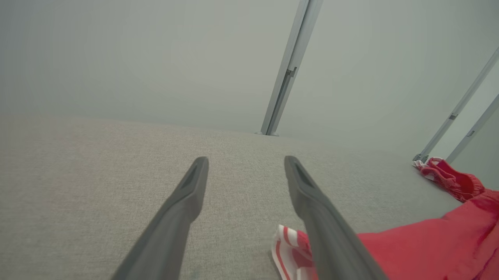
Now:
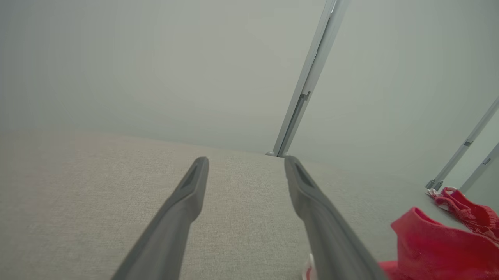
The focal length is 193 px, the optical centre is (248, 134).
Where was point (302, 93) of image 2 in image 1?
[288, 69]
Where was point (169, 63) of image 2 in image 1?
[144, 39]
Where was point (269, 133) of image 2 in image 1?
[256, 112]
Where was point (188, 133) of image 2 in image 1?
[171, 115]
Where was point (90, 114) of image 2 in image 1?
[63, 99]
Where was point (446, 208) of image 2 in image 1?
[432, 178]
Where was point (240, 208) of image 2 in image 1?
[221, 185]
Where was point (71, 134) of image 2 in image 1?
[37, 118]
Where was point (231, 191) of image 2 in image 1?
[211, 168]
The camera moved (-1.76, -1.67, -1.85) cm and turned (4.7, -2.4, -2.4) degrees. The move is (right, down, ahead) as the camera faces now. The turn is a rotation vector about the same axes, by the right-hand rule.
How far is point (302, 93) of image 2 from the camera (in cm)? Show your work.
Same point in image 1: (288, 69)
Lens distortion: small
With the camera's turn undone = (288, 69) rotated by (-4.7, 2.4, 2.4) degrees = (298, 88)
Shift in y = 88 - 93 = -5 px, too small to triangulate
Estimated depth: about 68.9 cm
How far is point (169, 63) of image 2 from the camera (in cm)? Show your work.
Same point in image 1: (144, 39)
Lens distortion: small
With the camera's turn undone = (144, 39) rotated by (-4.7, 2.4, 2.4) degrees = (161, 56)
Shift in x = 161 - 169 = -8 px, too small to triangulate
Estimated depth: about 56.3 cm
